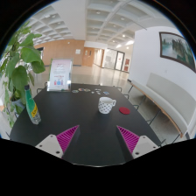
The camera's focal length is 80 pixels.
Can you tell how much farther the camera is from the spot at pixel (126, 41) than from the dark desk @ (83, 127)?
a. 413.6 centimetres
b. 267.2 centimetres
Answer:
a.
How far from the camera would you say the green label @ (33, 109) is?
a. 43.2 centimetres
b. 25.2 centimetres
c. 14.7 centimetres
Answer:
b.
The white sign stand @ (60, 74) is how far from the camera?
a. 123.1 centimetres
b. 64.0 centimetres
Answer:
b.
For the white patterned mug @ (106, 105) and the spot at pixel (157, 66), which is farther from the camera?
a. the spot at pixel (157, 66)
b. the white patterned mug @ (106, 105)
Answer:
a.
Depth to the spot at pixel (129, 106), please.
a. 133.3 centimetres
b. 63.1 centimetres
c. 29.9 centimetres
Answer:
b.
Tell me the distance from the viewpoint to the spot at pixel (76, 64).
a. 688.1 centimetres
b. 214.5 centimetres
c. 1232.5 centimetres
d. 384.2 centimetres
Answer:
a.
